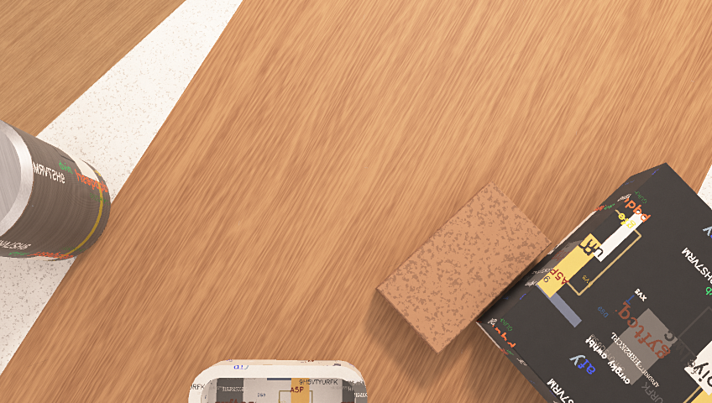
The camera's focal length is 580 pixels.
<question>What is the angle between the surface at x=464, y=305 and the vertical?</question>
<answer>90 deg</answer>
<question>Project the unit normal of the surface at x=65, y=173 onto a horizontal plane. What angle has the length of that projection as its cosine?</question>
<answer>0 deg</answer>
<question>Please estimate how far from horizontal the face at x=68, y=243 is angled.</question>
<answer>90 deg</answer>
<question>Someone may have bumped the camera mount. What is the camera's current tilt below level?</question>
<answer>81 deg</answer>
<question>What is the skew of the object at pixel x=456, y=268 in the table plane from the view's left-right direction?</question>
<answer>43 deg</answer>
